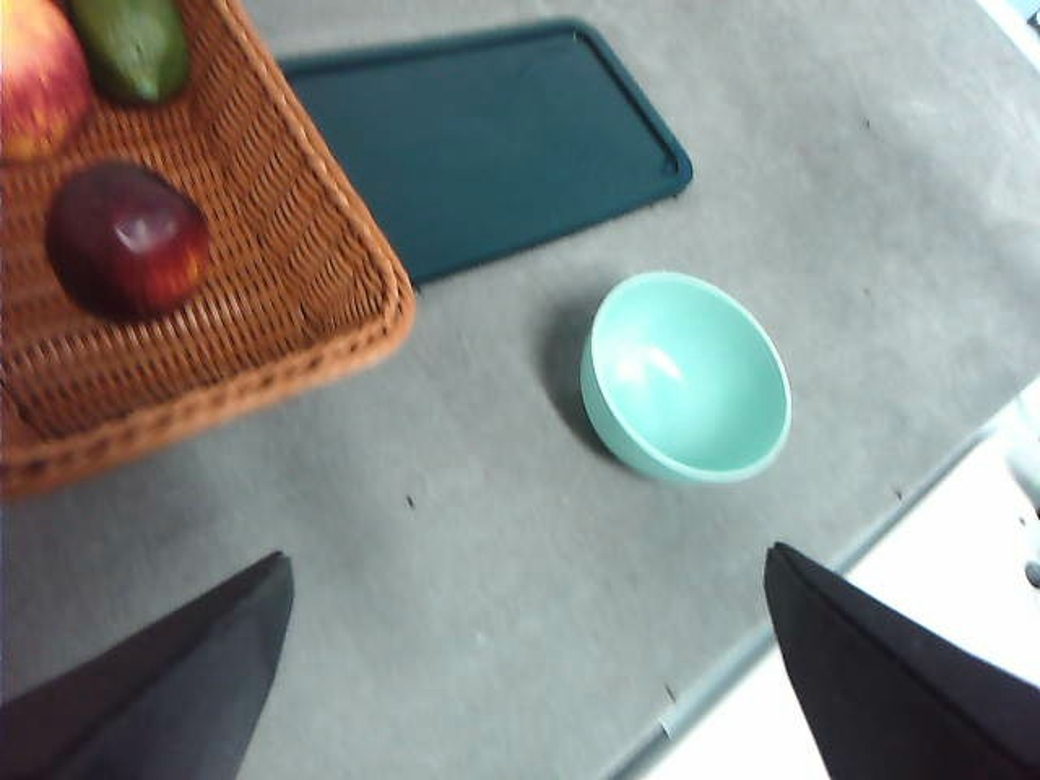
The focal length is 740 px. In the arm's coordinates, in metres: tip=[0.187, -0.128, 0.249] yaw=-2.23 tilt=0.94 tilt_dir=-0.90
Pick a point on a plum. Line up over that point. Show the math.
Plum: at (127, 238)
Where the gripper would land: (368, 735)
Error right in the picture ≈ -0.124 m
Error up in the picture ≈ 0.166 m
Picture right, in the arm's axes = (cos(yaw), sin(yaw)) = (cos(-2.23), sin(-2.23)) = (-0.612, -0.790)
Picture up, in the arm's axes = (-sin(yaw), cos(yaw)) = (0.790, -0.612)
Move = error right × picture right + error up × picture up = -0.124 × (-0.612, -0.790) + 0.166 × (0.790, -0.612) = (0.207, -0.004) m
Target = tip + move = (0.187, -0.128) + (0.207, -0.004) = (0.394, -0.132) m
Distance to move = √(0.207² + (-0.004)²) = 0.207 m
Lined up before moving (within 0.02 m)? 0.207 ≥ 0.02, so no
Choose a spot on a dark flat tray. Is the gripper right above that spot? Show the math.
Dark flat tray: at (488, 137)
Where the gripper would land: (368, 735)
Error right in the picture ≈ 0.035 m
Error up in the picture ≈ 0.353 m
Picture right, in the arm's axes = (cos(yaw), sin(yaw)) = (cos(-2.23), sin(-2.23)) = (-0.612, -0.790)
Picture up, in the arm's axes = (-sin(yaw), cos(yaw)) = (0.790, -0.612)
Move = error right × picture right + error up × picture up = 0.035 × (-0.612, -0.790) + 0.353 × (0.790, -0.612) = (0.257, -0.244) m
Target = tip + move = (0.187, -0.128) + (0.257, -0.244) = (0.444, -0.372) m
Distance to move = √(0.257² + (-0.244)²) = 0.354 m
Lined up (within 0.02 m)? 0.354 ≥ 0.02, so no
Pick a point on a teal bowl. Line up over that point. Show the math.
Teal bowl: at (686, 377)
Where the gripper would land: (368, 735)
Error right in the picture ≈ 0.168 m
Error up in the picture ≈ 0.202 m
Picture right, in the arm's axes = (cos(yaw), sin(yaw)) = (cos(-2.23), sin(-2.23)) = (-0.612, -0.790)
Picture up, in the arm's axes = (-sin(yaw), cos(yaw)) = (0.790, -0.612)
Move = error right × picture right + error up × picture up = 0.168 × (-0.612, -0.790) + 0.202 × (0.790, -0.612) = (0.057, -0.256) m
Target = tip + move = (0.187, -0.128) + (0.057, -0.256) = (0.244, -0.384) m
Distance to move = √(0.057² + (-0.256)²) = 0.262 m
Lined up before moving (within 0.02 m)? 0.262 ≥ 0.02, so no
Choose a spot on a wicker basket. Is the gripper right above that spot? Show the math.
Wicker basket: at (259, 277)
Where the gripper would land: (368, 735)
Error right in the picture ≈ -0.081 m
Error up in the picture ≈ 0.206 m
Picture right, in the arm's axes = (cos(yaw), sin(yaw)) = (cos(-2.23), sin(-2.23)) = (-0.612, -0.790)
Picture up, in the arm's axes = (-sin(yaw), cos(yaw)) = (0.790, -0.612)
Move = error right × picture right + error up × picture up = -0.081 × (-0.612, -0.790) + 0.206 × (0.790, -0.612) = (0.212, -0.062) m
Target = tip + move = (0.187, -0.128) + (0.212, -0.062) = (0.399, -0.190) m
Distance to move = √(0.212² + (-0.062)²) = 0.221 m
Lined up (within 0.02 m)? 0.221 ≥ 0.02, so no
